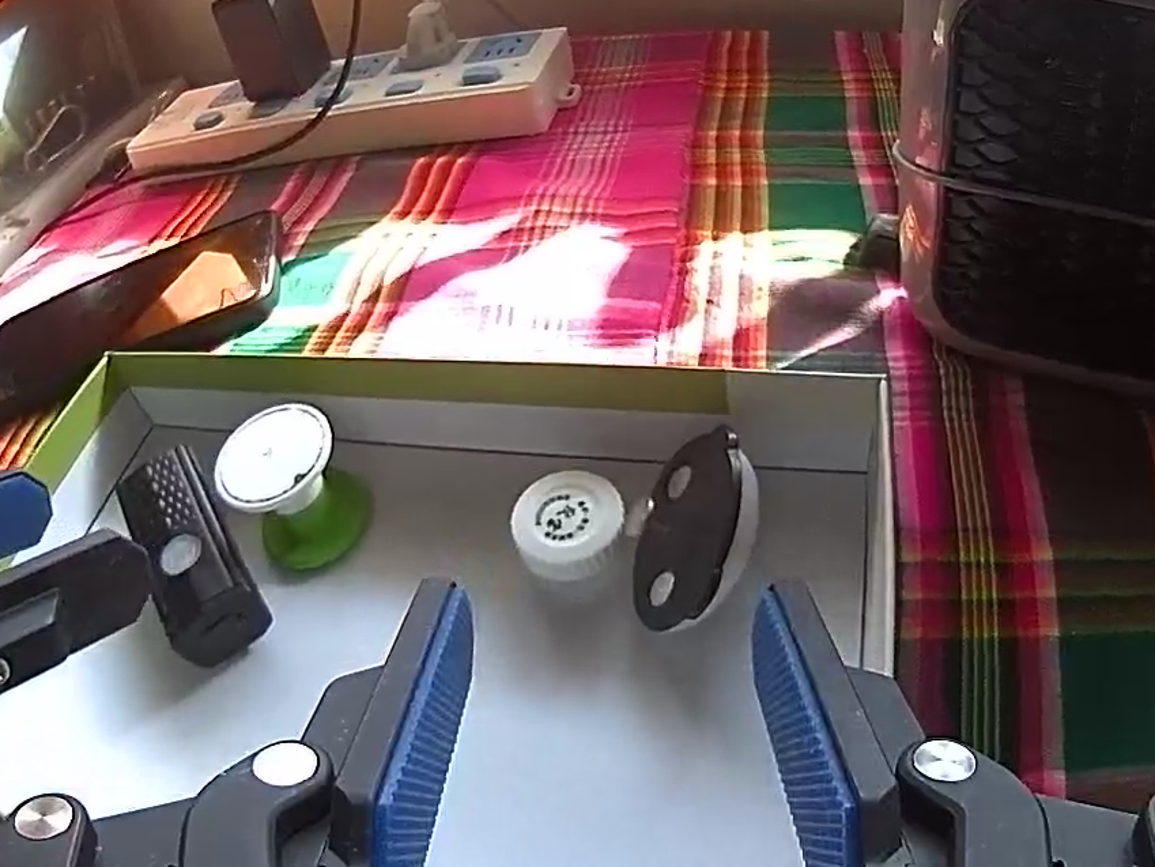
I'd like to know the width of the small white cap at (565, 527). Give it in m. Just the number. 0.026
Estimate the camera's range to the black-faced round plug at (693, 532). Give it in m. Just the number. 0.176
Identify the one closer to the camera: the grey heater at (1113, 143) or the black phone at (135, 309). grey heater
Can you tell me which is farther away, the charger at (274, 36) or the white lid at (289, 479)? charger
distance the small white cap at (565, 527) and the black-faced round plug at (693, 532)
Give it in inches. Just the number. 1.2
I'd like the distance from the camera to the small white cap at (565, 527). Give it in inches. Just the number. 7.4
